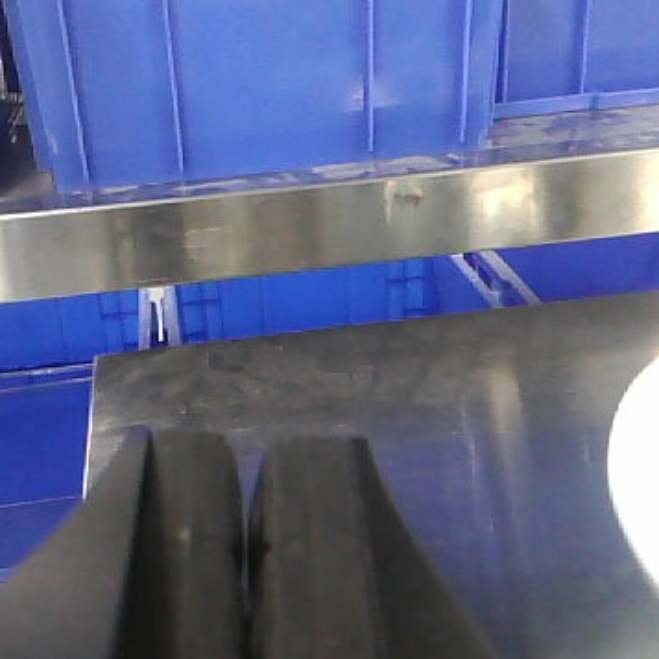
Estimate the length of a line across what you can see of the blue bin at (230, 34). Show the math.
True size ≈ 32.5 cm
Edges: (17, 58), (501, 5)
Size in pixels = √((501 - 17)² + (58 - 5)²) = 487 px
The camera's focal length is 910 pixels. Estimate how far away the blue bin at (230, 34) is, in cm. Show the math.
Depth = focal length · true size / size in pixels = 910 · 32.5 / 487 = 60.7 cm
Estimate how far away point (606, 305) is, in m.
0.61
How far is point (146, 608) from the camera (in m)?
0.09
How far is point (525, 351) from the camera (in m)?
0.57
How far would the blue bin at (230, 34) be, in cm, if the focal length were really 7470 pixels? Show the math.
Depth = focal length · true size / size in pixels = 7470 · 32.5 / 487 = 498.5 cm
